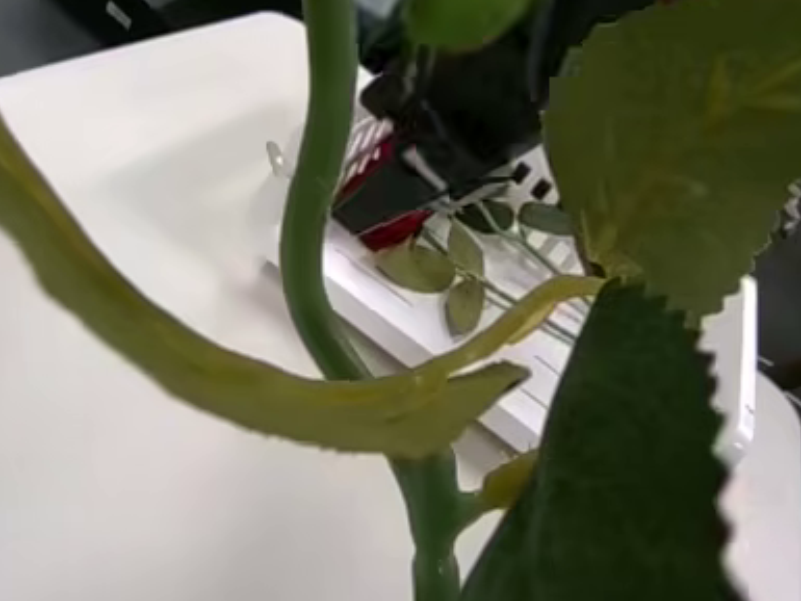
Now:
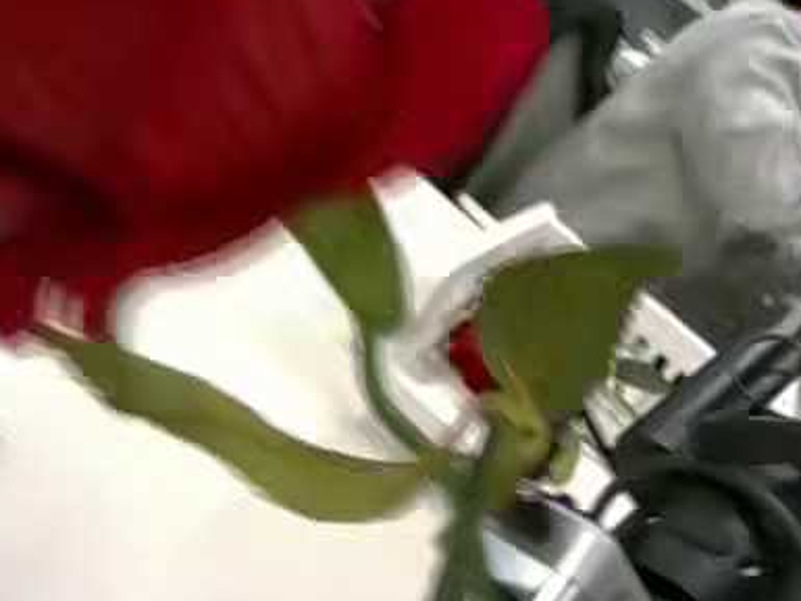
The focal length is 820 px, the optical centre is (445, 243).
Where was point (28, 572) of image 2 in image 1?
out of view
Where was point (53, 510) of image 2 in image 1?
out of view
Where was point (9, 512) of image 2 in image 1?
out of view
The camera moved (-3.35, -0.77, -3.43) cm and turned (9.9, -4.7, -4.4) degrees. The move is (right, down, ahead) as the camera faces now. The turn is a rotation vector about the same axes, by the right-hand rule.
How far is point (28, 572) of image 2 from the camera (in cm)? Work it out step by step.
Same point in image 1: out of view, so can't triangulate
Estimated depth ≈ 38.7 cm
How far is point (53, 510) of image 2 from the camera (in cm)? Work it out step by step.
Same point in image 1: out of view, so can't triangulate
Estimated depth ≈ 41.9 cm
